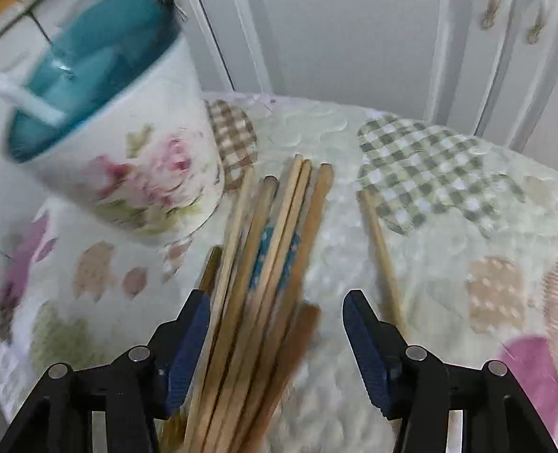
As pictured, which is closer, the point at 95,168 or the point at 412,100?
the point at 95,168

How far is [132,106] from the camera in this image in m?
0.099

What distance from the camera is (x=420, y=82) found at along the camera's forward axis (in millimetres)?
362

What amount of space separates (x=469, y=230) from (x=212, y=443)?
0.191m

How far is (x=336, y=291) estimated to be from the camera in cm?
15.4

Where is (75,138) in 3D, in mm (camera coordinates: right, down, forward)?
(-79, -34, 89)

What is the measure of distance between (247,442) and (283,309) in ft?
0.249

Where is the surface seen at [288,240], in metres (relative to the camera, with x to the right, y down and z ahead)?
(0.005, 0.008, 0.168)

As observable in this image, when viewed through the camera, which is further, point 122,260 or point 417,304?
point 122,260

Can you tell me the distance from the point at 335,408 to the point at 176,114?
0.533 feet

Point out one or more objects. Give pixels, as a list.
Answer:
- white handle (28, 100)

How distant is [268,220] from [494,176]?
164 mm

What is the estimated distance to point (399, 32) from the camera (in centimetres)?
30.2

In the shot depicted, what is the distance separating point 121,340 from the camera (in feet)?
0.525

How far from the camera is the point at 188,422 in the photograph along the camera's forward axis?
126mm

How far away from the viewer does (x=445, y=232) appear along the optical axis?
0.510ft

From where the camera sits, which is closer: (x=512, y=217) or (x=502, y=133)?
(x=512, y=217)

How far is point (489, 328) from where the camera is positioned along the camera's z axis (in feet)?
0.407
